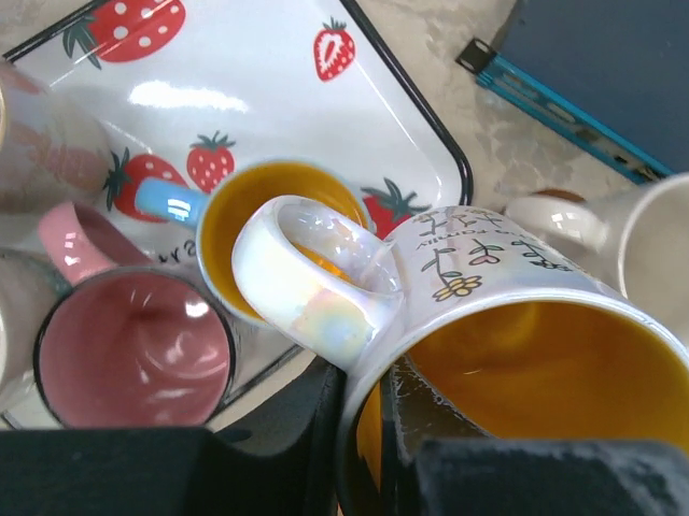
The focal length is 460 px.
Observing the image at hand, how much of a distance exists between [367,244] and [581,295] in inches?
2.79

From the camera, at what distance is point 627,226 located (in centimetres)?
21.3

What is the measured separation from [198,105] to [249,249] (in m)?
0.257

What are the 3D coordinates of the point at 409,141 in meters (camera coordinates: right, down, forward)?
(0.050, -0.088, 0.346)

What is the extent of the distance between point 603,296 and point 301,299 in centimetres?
6.7

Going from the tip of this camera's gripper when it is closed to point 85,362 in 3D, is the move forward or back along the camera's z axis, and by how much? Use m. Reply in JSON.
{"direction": "forward", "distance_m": 0.080}

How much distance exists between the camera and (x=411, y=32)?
0.351 meters

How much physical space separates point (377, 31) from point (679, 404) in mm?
312

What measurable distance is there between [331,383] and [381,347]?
0.045ft

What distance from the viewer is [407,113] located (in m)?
0.345

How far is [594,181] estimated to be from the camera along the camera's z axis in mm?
364

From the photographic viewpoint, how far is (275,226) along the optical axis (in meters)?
0.118

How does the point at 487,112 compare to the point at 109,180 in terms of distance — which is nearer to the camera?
the point at 109,180

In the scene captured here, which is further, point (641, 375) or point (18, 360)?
point (18, 360)

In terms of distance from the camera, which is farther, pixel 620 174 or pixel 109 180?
pixel 620 174

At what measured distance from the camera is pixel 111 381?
0.241 meters

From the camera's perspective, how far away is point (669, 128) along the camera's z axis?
1.056 feet

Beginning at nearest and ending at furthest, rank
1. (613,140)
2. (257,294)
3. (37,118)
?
(257,294) → (37,118) → (613,140)

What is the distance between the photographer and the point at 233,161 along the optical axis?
34.0 cm

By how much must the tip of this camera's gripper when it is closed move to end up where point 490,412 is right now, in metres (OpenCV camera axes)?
(0.043, 0.027, 0.008)

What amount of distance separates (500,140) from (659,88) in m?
0.121

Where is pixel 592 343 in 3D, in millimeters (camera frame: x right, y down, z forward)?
(77, 26, 135)

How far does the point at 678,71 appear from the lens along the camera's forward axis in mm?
322

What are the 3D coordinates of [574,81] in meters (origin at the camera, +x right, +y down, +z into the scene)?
(0.165, -0.127, 0.316)

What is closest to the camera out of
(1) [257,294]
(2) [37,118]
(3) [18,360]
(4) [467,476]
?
(4) [467,476]

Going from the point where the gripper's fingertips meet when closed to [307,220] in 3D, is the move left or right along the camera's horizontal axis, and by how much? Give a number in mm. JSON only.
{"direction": "left", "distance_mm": 19}

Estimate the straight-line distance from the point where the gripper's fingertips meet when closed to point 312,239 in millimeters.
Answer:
37
